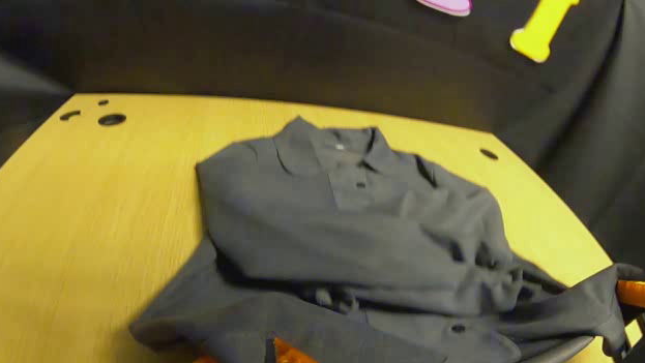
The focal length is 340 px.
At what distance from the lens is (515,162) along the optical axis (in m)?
0.748

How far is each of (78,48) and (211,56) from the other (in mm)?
277

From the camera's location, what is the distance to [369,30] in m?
0.581

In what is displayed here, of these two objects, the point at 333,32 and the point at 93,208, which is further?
the point at 333,32

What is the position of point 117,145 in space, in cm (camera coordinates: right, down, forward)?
(-32.1, -7.0, 44.9)

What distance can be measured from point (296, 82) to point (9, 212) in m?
0.584

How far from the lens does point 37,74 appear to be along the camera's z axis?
0.476 m

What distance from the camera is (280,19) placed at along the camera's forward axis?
1.755 ft

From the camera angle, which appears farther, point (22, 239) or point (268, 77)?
point (268, 77)

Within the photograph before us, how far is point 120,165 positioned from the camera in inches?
16.03

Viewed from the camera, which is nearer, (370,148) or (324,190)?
(324,190)

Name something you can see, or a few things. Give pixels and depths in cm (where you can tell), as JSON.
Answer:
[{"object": "grey collared shirt", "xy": [351, 232]}, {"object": "yellow wooden table", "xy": [40, 253], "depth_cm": 24.0}]

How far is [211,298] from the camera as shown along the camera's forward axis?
25.1 cm

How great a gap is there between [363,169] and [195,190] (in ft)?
0.918

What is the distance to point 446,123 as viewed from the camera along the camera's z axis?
785mm

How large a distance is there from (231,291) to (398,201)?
0.932 ft

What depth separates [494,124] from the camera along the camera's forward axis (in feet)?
2.626

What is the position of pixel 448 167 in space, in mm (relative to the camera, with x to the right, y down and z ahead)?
(254, -34, 630)
